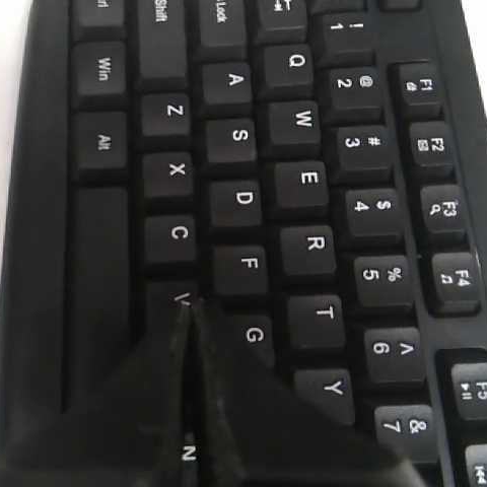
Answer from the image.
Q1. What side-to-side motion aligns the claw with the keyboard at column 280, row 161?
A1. Right 2.8 centimeters

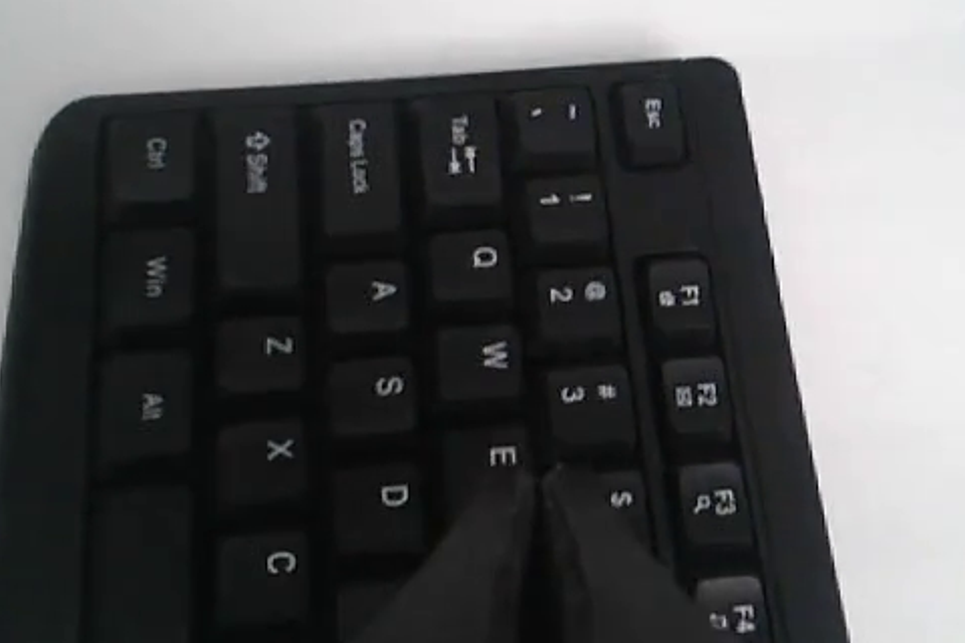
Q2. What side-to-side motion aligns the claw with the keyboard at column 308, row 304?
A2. Left 4.0 centimeters

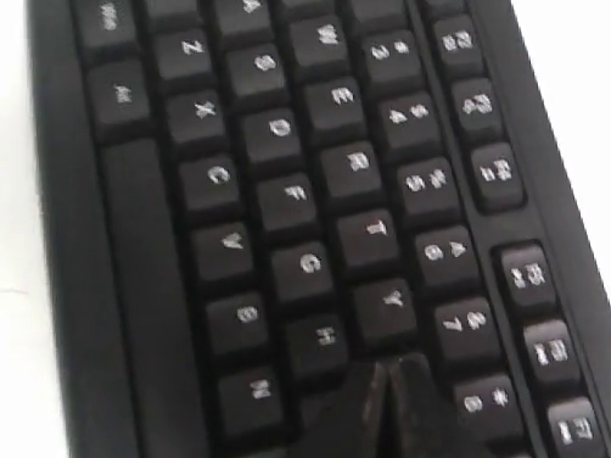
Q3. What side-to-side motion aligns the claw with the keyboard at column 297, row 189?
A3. Left 2.3 centimeters

